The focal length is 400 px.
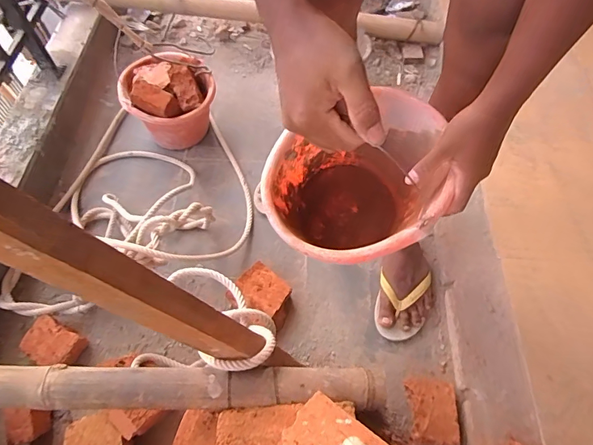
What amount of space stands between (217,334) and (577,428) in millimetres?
614

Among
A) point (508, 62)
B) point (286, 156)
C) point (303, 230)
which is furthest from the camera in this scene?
point (303, 230)

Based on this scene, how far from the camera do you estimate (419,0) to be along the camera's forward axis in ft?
4.48

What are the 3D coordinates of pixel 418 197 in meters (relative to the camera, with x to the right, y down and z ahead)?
(0.176, -0.036, 0.595)

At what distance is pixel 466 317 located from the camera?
0.79m

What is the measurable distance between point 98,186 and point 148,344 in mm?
445

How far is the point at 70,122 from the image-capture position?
103.5 centimetres

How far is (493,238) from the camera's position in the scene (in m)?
0.87

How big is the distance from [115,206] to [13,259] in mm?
603

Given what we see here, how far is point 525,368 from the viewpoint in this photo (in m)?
0.74

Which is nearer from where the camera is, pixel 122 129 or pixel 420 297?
pixel 420 297

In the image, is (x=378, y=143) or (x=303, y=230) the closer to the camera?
(x=378, y=143)

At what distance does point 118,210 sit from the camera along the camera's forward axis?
88.8cm

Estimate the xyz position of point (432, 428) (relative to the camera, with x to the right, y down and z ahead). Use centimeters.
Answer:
(22.6, 34.4, 68.8)

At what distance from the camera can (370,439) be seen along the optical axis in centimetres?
50.7

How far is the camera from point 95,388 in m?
0.58

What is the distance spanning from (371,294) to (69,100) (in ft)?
2.98

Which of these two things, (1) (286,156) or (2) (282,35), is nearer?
(2) (282,35)

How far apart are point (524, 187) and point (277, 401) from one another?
72.8 centimetres

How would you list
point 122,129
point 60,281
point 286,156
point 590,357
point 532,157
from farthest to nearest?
point 122,129 > point 532,157 > point 590,357 > point 286,156 > point 60,281

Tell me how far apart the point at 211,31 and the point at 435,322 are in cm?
111.4

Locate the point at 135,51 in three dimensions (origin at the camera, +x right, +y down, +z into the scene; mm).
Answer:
(-513, -543, 1259)

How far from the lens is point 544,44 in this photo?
0.41 m
